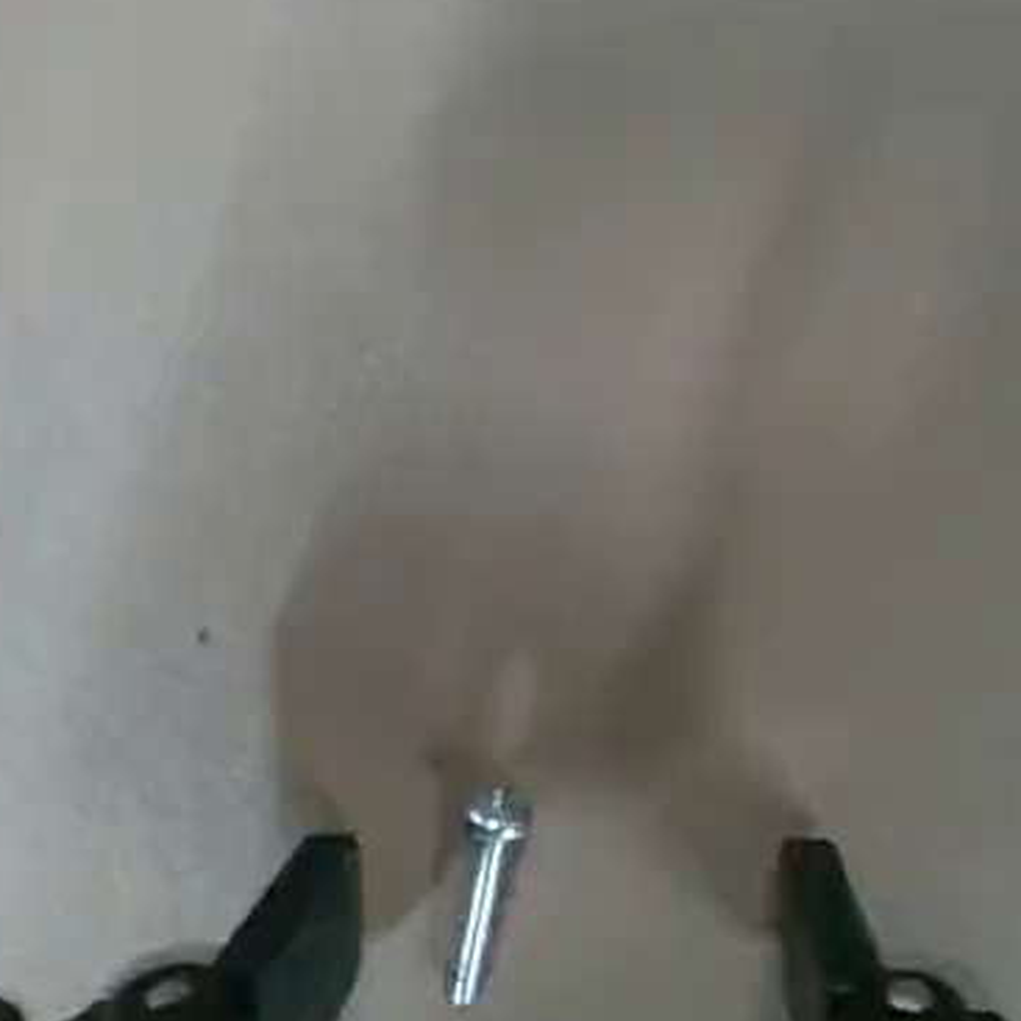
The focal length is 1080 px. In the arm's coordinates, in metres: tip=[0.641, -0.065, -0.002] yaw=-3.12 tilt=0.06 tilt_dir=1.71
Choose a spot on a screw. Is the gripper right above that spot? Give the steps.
Screw: at (482, 891)
Spot straight below the gripper: (573, 880)
Gap right in the picture: about -0.013 m
Gap up in the picture: about -0.001 m
Picture right, in the arm's axes = (cos(yaw), sin(yaw)) = (cos(-3.12), sin(-3.12)) = (-1.000, -0.022)
Picture up, in the arm's axes = (-sin(yaw), cos(yaw)) = (0.022, -1.000)
Move = gap right * picture right + gap up * picture up = -0.013 * (-1.000, -0.022) + (-0.001) * (0.022, -1.000) = (0.013, 0.001) m
New position = tip + move = (0.641, -0.065) + (0.013, 0.001) = (0.654, -0.064) m
Distance to move = sqrt(0.013^2 + 0.001^2) = 0.013 m
Lined up (within 0.02 m)? 0.013 < 0.02, so yes
